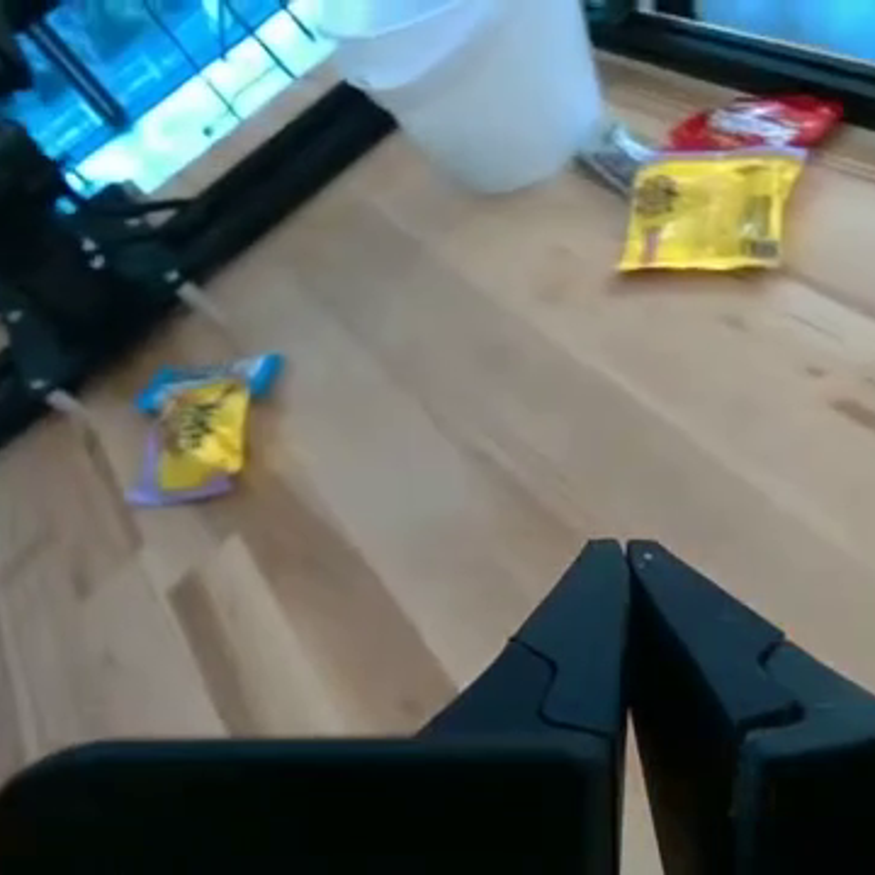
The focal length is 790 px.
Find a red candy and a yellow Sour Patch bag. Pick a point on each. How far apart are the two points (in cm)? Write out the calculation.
Red candy: at (793, 120), depth ≈ 39.1 cm
Yellow Sour Patch bag: at (706, 219), depth ≈ 37.9 cm
Gap in the image plane ≈ 7.0 cm
Depth gap = 39.1 − 37.9 = 1.2 cm
Straight-line distance = √(gap in the image plane² + depth gap²) = √(7.0² + 1.2²) = 7.1 cm
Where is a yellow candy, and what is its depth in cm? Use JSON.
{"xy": [205, 411], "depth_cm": 41.9}
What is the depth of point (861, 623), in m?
0.260
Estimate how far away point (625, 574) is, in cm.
9.2
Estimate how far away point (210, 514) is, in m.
0.407
